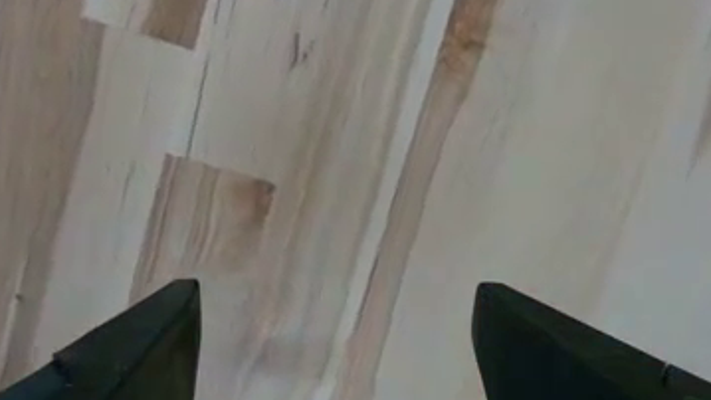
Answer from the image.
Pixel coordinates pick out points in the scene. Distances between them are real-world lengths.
Point [575, 226] and point [642, 117] sit about 5 cm from each other.
The actual distance between point [680, 218] and point [515, 268] is close to 7 cm.
Comparing point [680, 218] and point [660, 397], the more distant object is point [680, 218].
The distance from the camera to point [509, 252] is 25 cm.
In camera coordinates, point [575, 226] has a depth of 25 cm.
The distance of point [189, 70] from point [509, 252] is about 14 cm.
